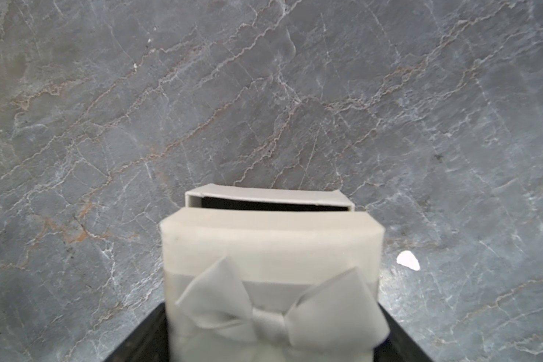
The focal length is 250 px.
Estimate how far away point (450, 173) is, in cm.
12.6
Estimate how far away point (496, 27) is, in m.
0.12
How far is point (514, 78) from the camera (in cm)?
11.9
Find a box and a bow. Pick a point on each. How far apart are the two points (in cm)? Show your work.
Box: at (277, 327), depth: about 7.8 cm
Bow: at (333, 323), depth: about 7.4 cm
Difference across the image: about 1.7 cm
Depth difference = 7.8 - 7.4 = 0.4 cm
Total distance = sqrt(difference across the image^2 + depth difference^2) = sqrt(1.7^2 + 0.4^2) = 1.7 cm
